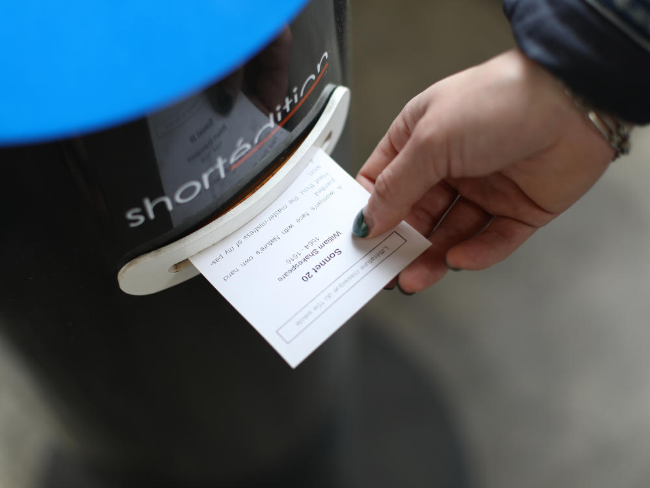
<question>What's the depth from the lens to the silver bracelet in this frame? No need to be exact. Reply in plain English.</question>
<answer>It's about 416 millimeters away.</answer>
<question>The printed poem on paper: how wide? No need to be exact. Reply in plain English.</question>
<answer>Somewhere near 83 millimeters.</answer>
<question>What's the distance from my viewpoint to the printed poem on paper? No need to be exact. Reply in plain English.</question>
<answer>Roughly 415 millimeters from the viewpoint.</answer>
